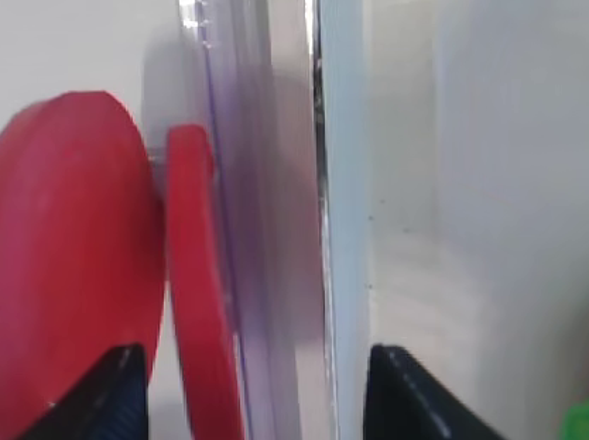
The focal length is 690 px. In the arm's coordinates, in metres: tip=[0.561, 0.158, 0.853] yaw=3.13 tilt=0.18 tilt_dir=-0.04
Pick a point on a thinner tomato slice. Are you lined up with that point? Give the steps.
Thinner tomato slice: at (206, 371)
Going straight down, the gripper lands at: (256, 373)
Gap right in the picture ≈ -0.007 m
Gap up in the picture ≈ 0.002 m
Picture right, in the arm's axes = (cos(yaw), sin(yaw)) = (cos(3.13), sin(3.13)) = (-1.000, 0.012)
Picture up, in the arm's axes = (-sin(yaw), cos(yaw)) = (-0.012, -1.000)
Move = gap right × picture right + gap up × picture up = -0.007 × (-1.000, 0.012) + 0.002 × (-0.012, -1.000) = (0.007, -0.002) m
Target = tip + move = (0.561, 0.158) + (0.007, -0.002) = (0.568, 0.156) m
Distance to move = √(0.007² + (-0.002)²) = 0.007 m
Lined up (within 0.02 m)? 0.007 < 0.02, so yes
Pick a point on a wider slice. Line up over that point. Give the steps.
Wider slice: at (60, 288)
Going straight down, the gripper lands at: (256, 373)
Gap right in the picture ≈ -0.037 m
Gap up in the picture ≈ 0.011 m
Picture right, in the arm's axes = (cos(yaw), sin(yaw)) = (cos(3.13), sin(3.13)) = (-1.000, 0.012)
Picture up, in the arm's axes = (-sin(yaw), cos(yaw)) = (-0.012, -1.000)
Move = gap right × picture right + gap up × picture up = -0.037 × (-1.000, 0.012) + 0.011 × (-0.012, -1.000) = (0.037, -0.011) m
Target = tip + move = (0.561, 0.158) + (0.037, -0.011) = (0.598, 0.147) m
Distance to move = √(0.037² + (-0.011)²) = 0.039 m
Lined up before moving (within 0.02 m)? 0.039 ≥ 0.02, so no
